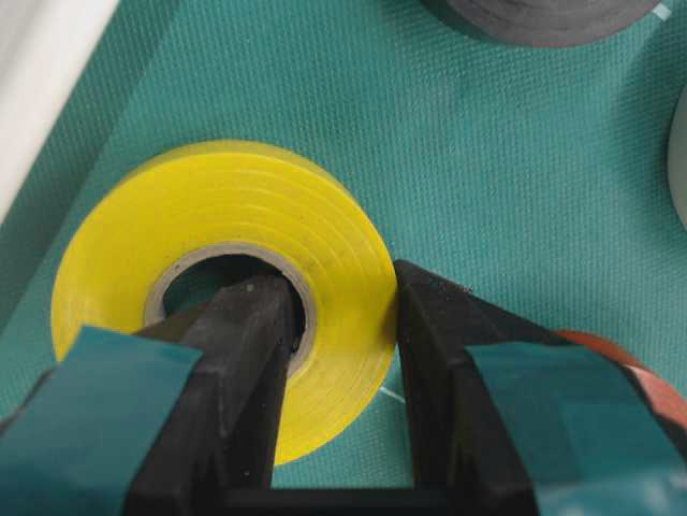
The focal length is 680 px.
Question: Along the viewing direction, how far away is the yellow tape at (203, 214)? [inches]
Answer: 5.4 in

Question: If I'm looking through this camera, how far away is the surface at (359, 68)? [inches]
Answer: 5.8 in

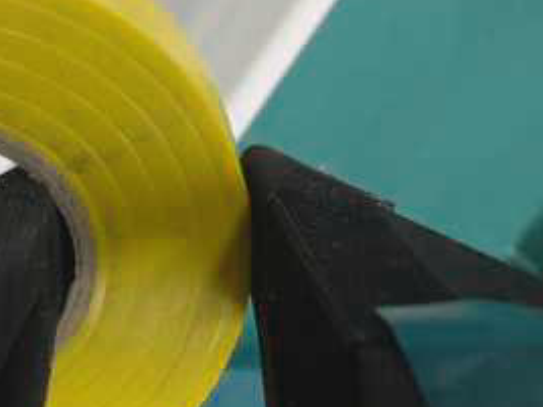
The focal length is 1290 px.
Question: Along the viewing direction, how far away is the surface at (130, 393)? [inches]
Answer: 6.2 in

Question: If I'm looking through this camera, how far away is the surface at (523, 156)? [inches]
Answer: 15.5 in

